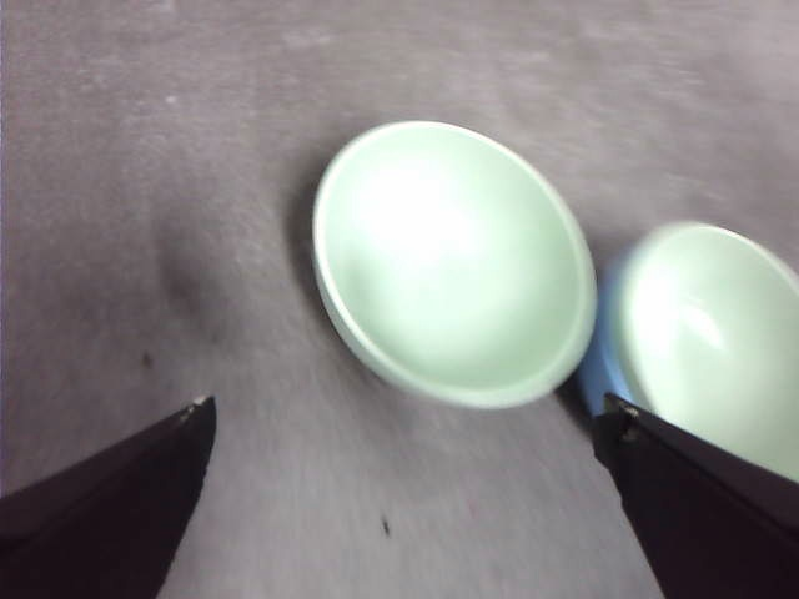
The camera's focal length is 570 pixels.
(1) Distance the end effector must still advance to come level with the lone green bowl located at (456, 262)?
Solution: 7.2 in along the approach axis.
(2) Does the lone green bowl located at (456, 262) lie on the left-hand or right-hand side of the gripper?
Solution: I'm going with right.
